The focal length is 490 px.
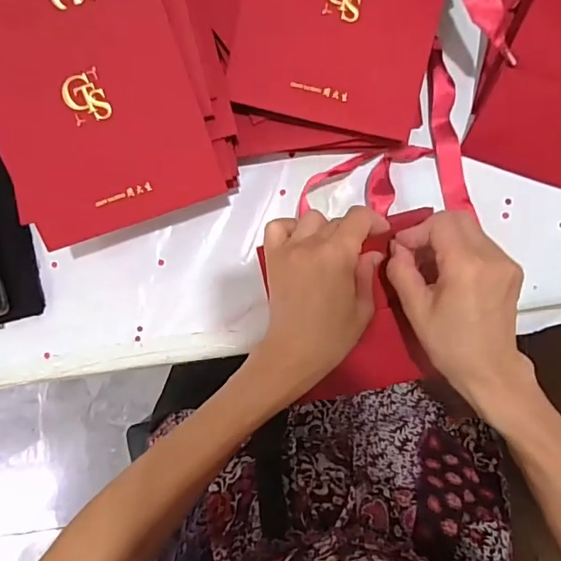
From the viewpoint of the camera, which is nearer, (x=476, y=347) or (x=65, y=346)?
(x=476, y=347)

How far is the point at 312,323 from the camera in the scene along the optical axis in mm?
320

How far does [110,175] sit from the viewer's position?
0.347 meters

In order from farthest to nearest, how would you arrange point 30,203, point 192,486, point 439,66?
point 439,66, point 30,203, point 192,486

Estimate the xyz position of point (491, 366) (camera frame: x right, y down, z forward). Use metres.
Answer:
(0.137, 0.057, 0.322)

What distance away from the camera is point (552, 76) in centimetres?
36.3

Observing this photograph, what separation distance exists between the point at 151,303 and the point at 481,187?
11.37 inches

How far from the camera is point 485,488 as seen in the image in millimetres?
461

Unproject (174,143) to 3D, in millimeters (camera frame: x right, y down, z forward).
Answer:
(-75, -95, 346)

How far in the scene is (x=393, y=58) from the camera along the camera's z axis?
367 mm

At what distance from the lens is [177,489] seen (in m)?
0.312

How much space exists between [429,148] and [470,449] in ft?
0.974

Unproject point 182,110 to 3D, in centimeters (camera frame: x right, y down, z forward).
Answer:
(-6.7, -11.5, 33.9)

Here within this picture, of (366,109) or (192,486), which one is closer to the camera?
(192,486)

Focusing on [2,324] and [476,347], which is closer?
[476,347]

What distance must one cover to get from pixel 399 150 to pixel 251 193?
12.3cm

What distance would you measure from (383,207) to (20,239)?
302 mm

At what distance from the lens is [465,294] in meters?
0.315

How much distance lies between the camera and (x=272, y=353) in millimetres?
329

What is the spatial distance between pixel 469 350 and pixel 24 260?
1.177ft

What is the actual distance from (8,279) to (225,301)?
0.183 metres

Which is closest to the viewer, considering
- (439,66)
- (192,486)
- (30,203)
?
(192,486)

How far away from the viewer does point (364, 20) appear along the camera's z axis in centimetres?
36.4
